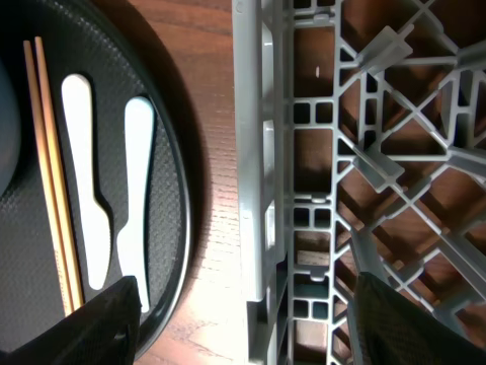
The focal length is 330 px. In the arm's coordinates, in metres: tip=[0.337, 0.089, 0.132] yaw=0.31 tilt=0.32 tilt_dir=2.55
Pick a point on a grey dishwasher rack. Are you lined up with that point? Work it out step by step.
Grey dishwasher rack: pixel (257, 152)
Going straight down, the gripper lands at: (264, 249)
Offset right in the image ≈ -0.003 m
Offset up in the image ≈ 0.040 m
Image right, in the arm's axes = (cos(yaw), sin(yaw)) = (cos(0.31), sin(0.31)) = (0.952, 0.305)
Image up, in the arm's axes = (-sin(yaw), cos(yaw)) = (-0.305, 0.952)
Move = offset right · image right + offset up · image up = -0.003 · (0.952, 0.305) + 0.040 · (-0.305, 0.952) = (-0.015, 0.037) m
Goal = tip + move = (0.337, 0.089) + (-0.015, 0.037) = (0.322, 0.126) m
Length of the move = √((-0.015)² + 0.037²) = 0.040 m
Lined up (within 0.02 m)? 0.040 ≥ 0.02, so no
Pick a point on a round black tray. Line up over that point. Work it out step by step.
Round black tray: pixel (176, 203)
Going straight down, the gripper lands at: (264, 249)
Offset right in the image ≈ -0.079 m
Offset up in the image ≈ -0.008 m (measured in the arm's xy plane; from this camera angle, the point appears above the landing spot)
Image right, in the arm's axes = (cos(yaw), sin(yaw)) = (cos(0.31), sin(0.31)) = (0.952, 0.305)
Image up, in the arm's axes = (-sin(yaw), cos(yaw)) = (-0.305, 0.952)
Move = offset right · image right + offset up · image up = -0.079 · (0.952, 0.305) + (-0.008) · (-0.305, 0.952) = (-0.073, -0.032) m
Goal = tip + move = (0.337, 0.089) + (-0.073, -0.032) = (0.264, 0.057) m
Length of the move = √((-0.073)² + (-0.032)²) = 0.080 m
Lined up before the move (within 0.02 m)? 0.080 ≥ 0.02, so no
